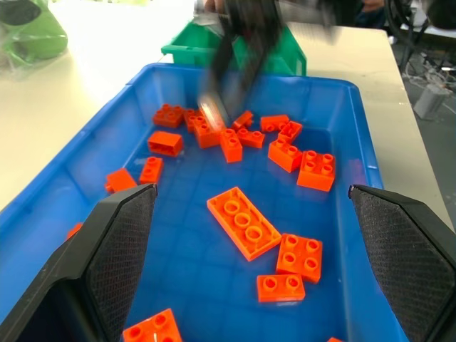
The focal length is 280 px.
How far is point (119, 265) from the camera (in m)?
0.069
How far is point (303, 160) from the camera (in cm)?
26.0
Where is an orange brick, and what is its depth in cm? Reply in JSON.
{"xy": [251, 231], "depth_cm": 21.8}
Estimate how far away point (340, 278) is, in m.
0.197
